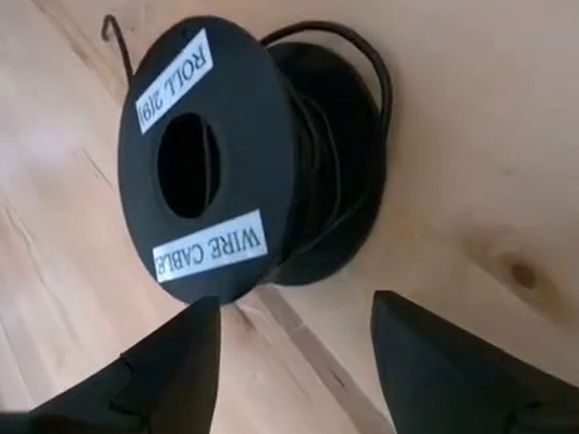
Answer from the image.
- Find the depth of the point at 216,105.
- 105 mm.
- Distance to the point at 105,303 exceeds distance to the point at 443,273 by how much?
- 114 mm.
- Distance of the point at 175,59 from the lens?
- 114 mm.
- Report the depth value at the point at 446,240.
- 109 mm.
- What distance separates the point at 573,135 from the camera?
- 92 mm.
